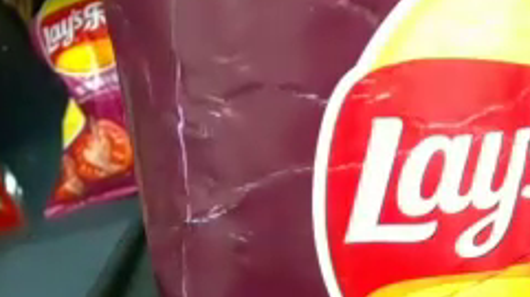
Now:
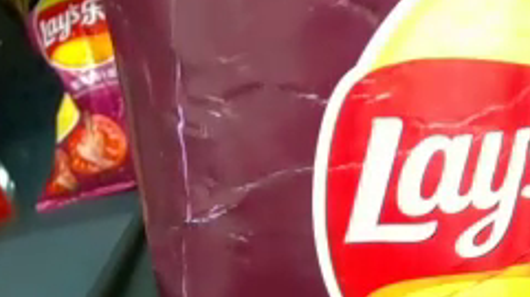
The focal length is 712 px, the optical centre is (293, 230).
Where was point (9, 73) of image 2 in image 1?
[14, 79]
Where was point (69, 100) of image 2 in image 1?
[74, 105]
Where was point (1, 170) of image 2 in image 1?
[9, 176]
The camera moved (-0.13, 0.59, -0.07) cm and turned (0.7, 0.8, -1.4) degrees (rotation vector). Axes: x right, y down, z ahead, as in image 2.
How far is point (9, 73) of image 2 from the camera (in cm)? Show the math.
In image 1: (14, 79)
Lens distortion: small
Without the rotation = (14, 79) rotated by (-0.7, -0.8, 1.4) degrees = (7, 80)
Shift in y = 80 - 73 = 7 px, too small to triangulate
Estimated depth ~ 59.6 cm
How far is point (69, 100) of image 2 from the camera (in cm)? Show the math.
In image 1: (74, 105)
Lens distortion: small
Without the rotation = (74, 105) rotated by (-0.7, -0.8, 1.4) degrees = (67, 108)
Shift in y = 108 - 100 = 8 px, too small to triangulate
Estimated depth ~ 52.1 cm
